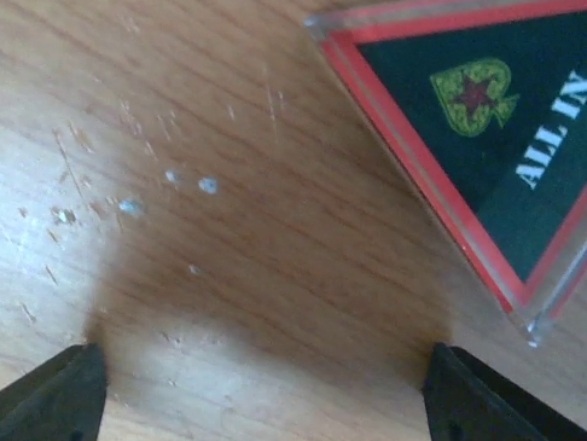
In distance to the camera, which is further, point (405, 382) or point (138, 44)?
point (405, 382)

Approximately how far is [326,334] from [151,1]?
0.069 metres

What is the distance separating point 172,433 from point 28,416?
0.150 ft

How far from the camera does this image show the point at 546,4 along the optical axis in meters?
0.074

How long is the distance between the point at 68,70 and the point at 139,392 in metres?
0.066

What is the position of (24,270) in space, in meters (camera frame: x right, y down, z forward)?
(-0.052, 0.010, 0.088)

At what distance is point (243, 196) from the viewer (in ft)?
0.281

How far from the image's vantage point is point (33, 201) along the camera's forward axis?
8.4 cm

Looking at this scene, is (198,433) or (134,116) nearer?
(134,116)

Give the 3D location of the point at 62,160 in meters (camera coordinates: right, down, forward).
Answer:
(-0.042, -0.011, 0.082)

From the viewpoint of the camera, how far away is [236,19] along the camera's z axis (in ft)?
0.248

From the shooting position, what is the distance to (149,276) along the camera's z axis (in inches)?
3.54

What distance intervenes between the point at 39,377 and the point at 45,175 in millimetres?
35

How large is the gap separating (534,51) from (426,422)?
0.249ft

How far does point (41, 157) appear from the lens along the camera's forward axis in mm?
81

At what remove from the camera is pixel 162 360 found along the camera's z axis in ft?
0.317

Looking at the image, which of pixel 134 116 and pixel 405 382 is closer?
pixel 134 116

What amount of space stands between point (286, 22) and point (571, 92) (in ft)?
0.154

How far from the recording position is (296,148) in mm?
83

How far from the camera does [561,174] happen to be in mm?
82

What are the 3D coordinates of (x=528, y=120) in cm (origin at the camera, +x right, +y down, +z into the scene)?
(3.8, -1.6, 7.9)
